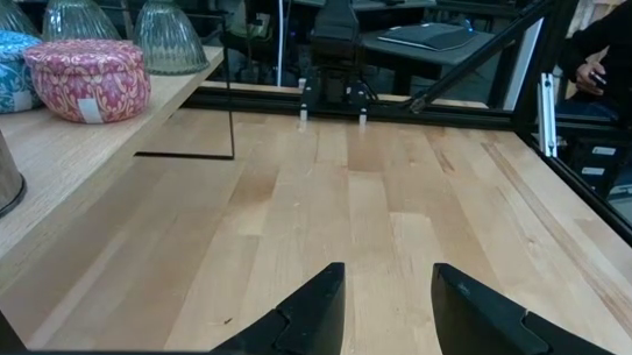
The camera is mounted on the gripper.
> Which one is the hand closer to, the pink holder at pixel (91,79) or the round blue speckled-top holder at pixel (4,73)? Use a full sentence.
The fingertips lie closer to one of the pink holder at pixel (91,79) and the round blue speckled-top holder at pixel (4,73): the pink holder.
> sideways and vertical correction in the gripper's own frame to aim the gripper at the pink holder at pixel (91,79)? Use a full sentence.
The sideways and vertical offset from the gripper's axis to the pink holder at pixel (91,79) is 16.5 cm left and 5.4 cm up.
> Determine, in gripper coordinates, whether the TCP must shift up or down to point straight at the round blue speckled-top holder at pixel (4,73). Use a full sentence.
For pointing at the round blue speckled-top holder at pixel (4,73), the required vertical shift in the tool frame is up.
